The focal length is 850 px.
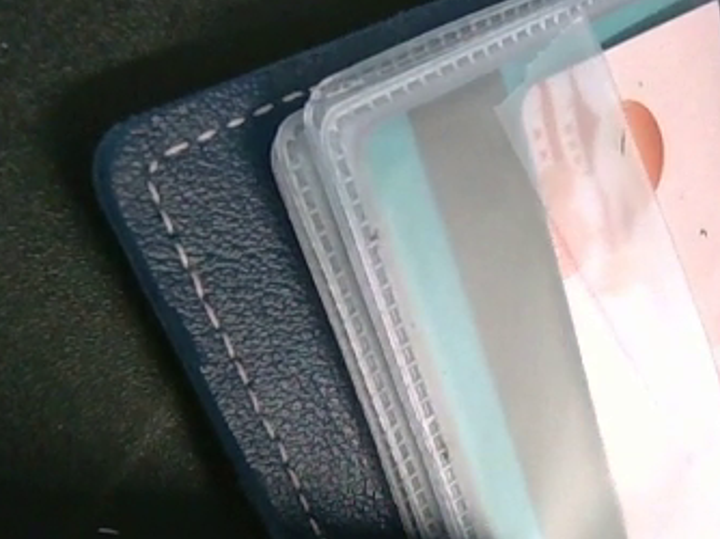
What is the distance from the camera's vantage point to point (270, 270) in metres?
0.08

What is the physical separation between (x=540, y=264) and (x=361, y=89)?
1.10 inches

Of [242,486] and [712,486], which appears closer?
[242,486]

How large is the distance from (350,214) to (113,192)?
0.065 ft

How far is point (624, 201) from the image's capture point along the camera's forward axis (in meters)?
0.10

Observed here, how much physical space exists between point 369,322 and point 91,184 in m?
0.03

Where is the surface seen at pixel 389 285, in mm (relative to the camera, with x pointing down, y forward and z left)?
(2, 81, -3)

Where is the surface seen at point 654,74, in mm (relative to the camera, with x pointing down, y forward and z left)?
(-23, 98, -35)

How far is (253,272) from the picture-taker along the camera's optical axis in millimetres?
78

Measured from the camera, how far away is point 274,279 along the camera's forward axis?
0.08 metres

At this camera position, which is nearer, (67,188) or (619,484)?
(67,188)

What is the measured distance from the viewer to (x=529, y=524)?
0.09 meters

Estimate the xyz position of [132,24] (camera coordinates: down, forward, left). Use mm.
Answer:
(-21, 78, 19)

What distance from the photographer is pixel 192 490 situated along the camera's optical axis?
81 mm

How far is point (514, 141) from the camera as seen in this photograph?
0.288ft

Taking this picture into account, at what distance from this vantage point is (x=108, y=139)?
7.2cm

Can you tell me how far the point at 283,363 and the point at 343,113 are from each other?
24 mm

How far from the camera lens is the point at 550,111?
0.295ft

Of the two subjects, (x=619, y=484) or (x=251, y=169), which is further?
(x=619, y=484)

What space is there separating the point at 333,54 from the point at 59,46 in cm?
2.4

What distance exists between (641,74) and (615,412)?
0.133 feet
